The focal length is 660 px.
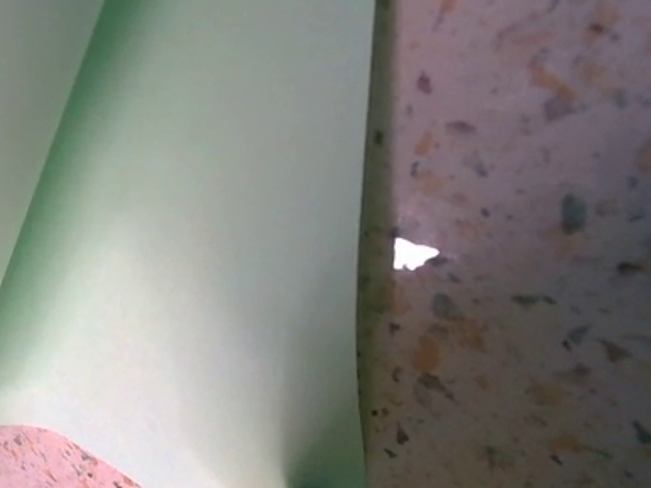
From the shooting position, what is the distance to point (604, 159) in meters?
0.052

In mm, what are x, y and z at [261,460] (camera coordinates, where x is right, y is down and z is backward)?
(-9, 30, -90)

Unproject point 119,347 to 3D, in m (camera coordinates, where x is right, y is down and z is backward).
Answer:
(-0.031, 0.016, -0.099)

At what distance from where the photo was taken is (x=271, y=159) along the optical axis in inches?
2.74

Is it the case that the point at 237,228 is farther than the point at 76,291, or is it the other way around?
the point at 76,291

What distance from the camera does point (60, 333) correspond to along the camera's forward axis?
0.352ft

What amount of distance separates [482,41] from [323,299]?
3.2cm

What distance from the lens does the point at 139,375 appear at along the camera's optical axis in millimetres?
99

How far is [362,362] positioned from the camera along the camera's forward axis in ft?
0.244

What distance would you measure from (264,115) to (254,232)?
0.044 feet

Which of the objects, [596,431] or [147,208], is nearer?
[596,431]

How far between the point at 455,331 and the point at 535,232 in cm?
1.4

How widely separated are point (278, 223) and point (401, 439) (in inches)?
1.12

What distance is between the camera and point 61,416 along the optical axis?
12.2 cm

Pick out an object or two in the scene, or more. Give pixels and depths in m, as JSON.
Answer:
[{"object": "sheet", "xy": [180, 176], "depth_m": 0.077}]

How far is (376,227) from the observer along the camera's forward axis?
0.067 metres

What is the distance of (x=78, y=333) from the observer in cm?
10.4
